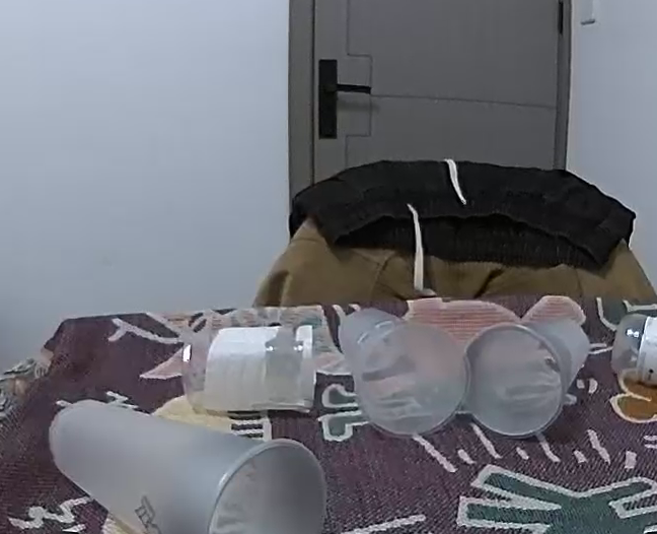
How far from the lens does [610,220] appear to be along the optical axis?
805mm

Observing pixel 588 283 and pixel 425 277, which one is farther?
pixel 425 277

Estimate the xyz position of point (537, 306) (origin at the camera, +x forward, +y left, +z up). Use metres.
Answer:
(0.652, -0.227, -0.039)

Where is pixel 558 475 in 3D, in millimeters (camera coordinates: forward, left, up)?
(391, -158, -140)

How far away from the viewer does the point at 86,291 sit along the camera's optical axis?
6.013 ft

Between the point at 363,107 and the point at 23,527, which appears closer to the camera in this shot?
the point at 23,527

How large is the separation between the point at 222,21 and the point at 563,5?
3.501ft

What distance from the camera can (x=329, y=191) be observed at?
0.886 m

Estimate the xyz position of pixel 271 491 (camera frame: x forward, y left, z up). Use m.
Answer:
(0.295, 0.029, -0.110)

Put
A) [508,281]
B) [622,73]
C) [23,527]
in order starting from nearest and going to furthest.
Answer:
[23,527] < [508,281] < [622,73]

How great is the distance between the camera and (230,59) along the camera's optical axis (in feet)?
5.695

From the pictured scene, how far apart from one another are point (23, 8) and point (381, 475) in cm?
178.6

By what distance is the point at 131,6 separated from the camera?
5.426 feet

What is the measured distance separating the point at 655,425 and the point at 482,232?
1.495 ft

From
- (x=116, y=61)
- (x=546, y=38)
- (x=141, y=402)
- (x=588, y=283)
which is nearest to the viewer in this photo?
(x=141, y=402)

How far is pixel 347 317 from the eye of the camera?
0.601 metres

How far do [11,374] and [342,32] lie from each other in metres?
1.470

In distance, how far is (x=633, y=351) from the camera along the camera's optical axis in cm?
51.7

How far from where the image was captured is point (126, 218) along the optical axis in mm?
1801

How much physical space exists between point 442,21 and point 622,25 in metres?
0.535

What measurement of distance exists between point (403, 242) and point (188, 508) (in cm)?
64.8

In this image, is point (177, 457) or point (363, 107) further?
point (363, 107)

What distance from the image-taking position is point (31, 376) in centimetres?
54.0
